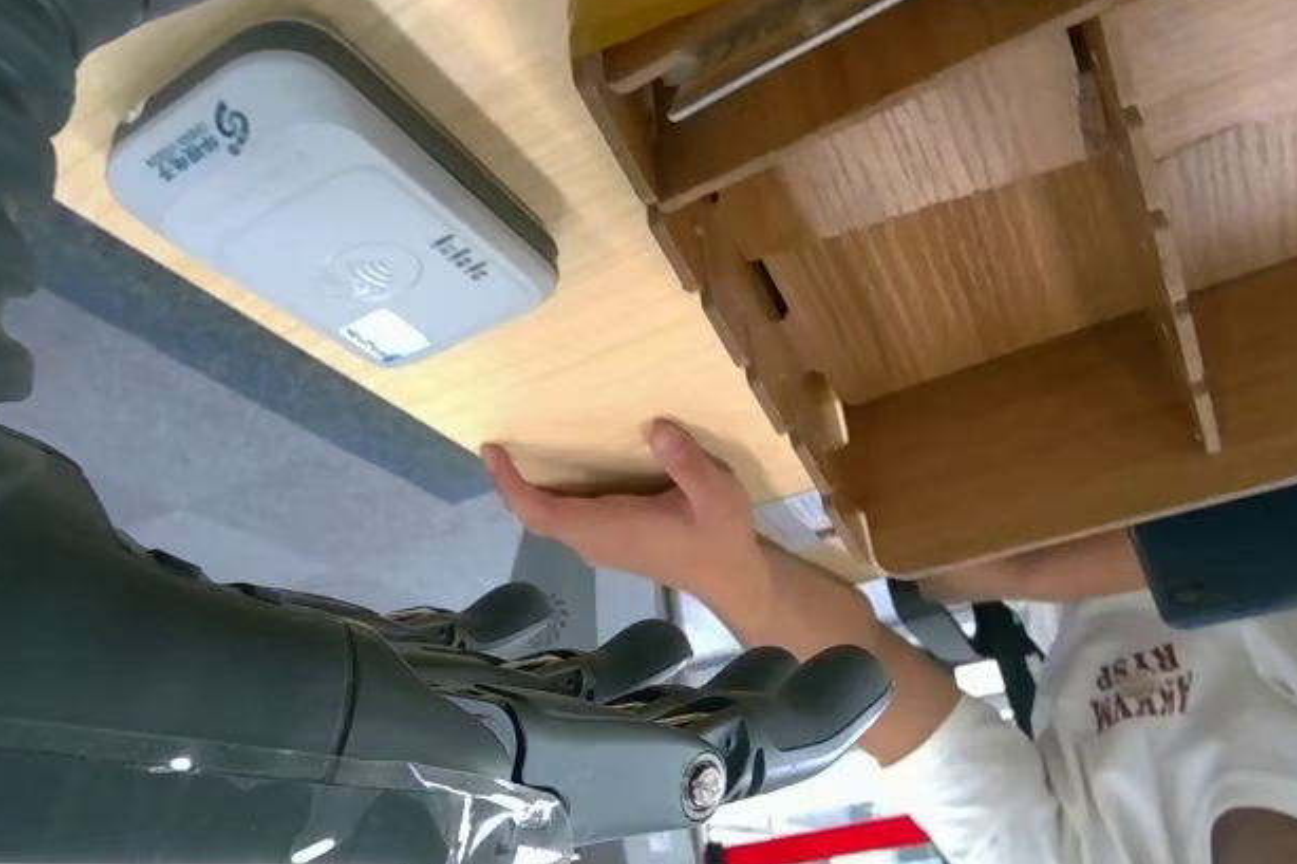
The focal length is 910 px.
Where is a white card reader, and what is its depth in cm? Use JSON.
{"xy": [282, 165], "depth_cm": 26.4}
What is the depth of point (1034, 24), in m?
0.179
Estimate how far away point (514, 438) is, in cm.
47.1
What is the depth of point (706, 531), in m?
0.502
